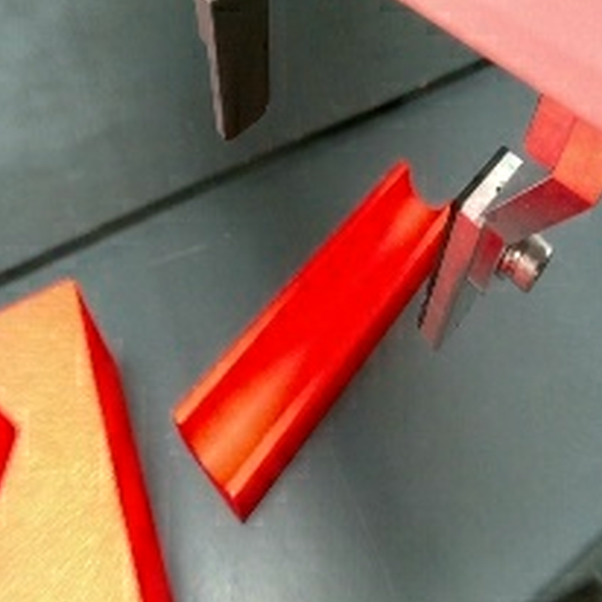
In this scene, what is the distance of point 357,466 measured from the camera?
191 mm

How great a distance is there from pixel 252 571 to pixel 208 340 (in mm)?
82

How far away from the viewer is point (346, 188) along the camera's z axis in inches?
10.38

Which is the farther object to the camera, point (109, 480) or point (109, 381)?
point (109, 381)

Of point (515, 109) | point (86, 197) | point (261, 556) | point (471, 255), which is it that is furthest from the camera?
point (515, 109)

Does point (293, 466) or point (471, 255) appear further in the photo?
point (293, 466)

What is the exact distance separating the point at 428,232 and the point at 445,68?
12.4 centimetres

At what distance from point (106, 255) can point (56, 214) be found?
0.029m

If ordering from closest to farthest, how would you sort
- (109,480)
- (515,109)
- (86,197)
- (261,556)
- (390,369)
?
(109,480)
(261,556)
(390,369)
(86,197)
(515,109)

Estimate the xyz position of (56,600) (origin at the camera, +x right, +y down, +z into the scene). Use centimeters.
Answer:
(-6.6, 6.1, 12.4)

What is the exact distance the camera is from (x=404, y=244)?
0.760 feet

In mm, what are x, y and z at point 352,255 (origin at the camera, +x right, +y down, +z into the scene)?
(25, -16, 222)

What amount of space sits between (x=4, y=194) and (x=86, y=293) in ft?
0.179

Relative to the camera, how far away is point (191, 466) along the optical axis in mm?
192

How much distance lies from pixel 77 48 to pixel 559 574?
278 millimetres

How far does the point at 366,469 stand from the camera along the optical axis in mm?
191

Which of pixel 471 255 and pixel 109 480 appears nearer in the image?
pixel 471 255

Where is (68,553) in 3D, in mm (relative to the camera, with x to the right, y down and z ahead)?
(-66, 54, 129)

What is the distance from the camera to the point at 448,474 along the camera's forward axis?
0.620 ft

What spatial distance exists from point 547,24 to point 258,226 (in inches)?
8.11

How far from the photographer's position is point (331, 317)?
0.686 ft

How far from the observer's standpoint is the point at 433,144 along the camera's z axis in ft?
0.918

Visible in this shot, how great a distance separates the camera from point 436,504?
0.184 metres
